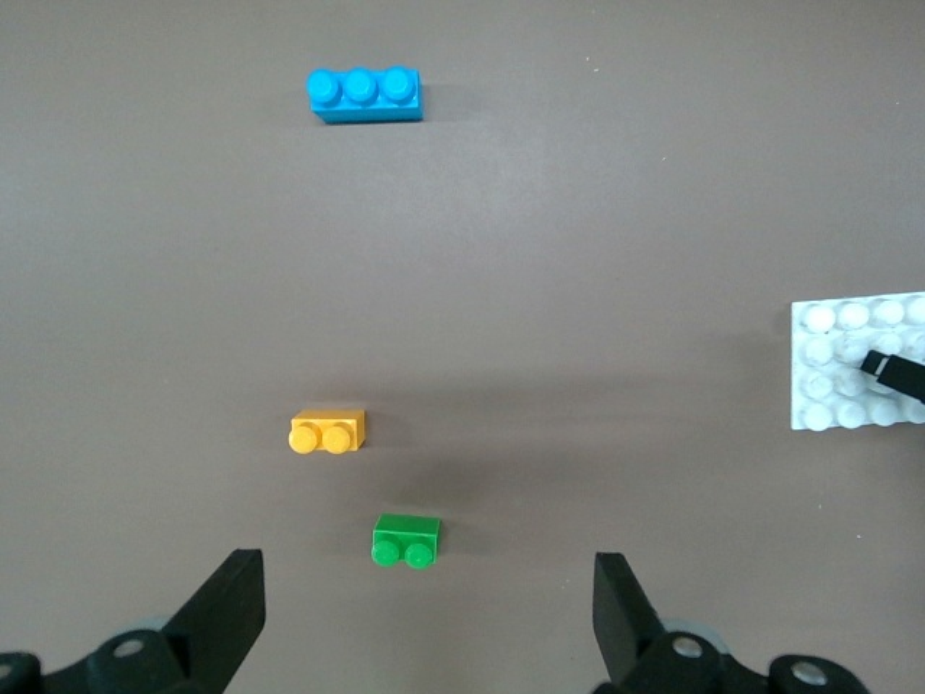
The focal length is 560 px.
The yellow block at (320, 430) is at a depth of 20.7 inches.
The length of the yellow block at (320, 430) is about 2.6 inches.
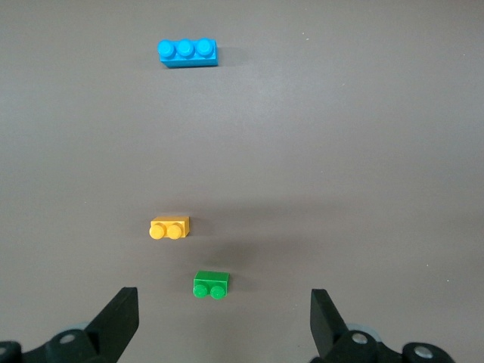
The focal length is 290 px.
The yellow block at (172, 227) is at a depth of 20.4 inches.
